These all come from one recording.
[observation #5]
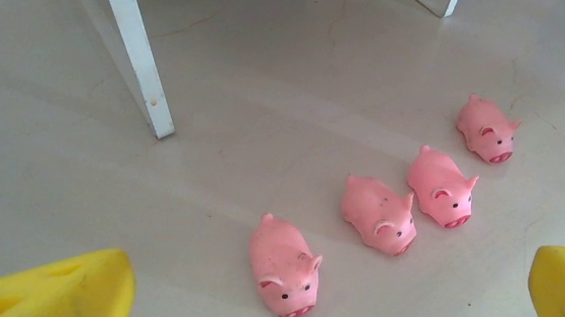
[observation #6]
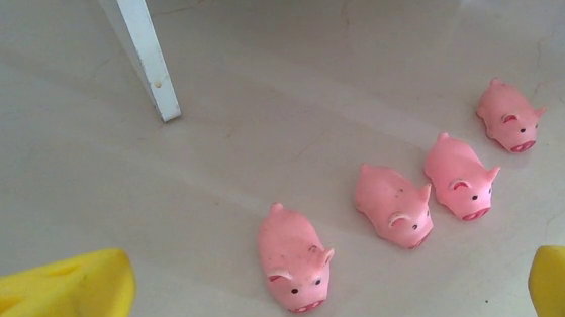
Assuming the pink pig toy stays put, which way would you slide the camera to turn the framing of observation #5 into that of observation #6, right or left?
left

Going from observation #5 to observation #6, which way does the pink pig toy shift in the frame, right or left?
right

